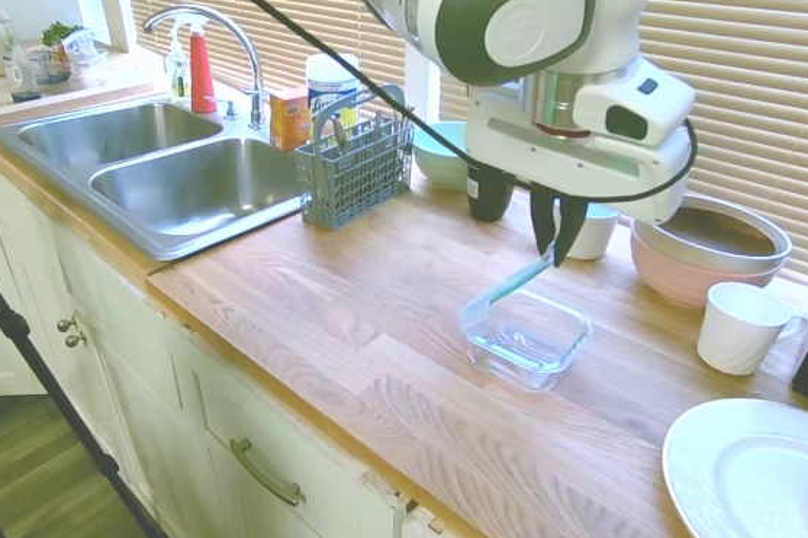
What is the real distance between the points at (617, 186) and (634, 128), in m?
0.065
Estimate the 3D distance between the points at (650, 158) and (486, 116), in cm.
15.0
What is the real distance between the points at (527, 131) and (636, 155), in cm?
9.6
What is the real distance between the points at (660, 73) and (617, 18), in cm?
7.4
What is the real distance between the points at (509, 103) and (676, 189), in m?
0.151
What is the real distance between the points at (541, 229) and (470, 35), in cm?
26.2
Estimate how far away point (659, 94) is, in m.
0.410
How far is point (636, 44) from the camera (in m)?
0.406
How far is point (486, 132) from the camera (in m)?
0.528
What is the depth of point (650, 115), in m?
0.399
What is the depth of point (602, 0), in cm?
37.2
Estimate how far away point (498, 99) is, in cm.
49.8
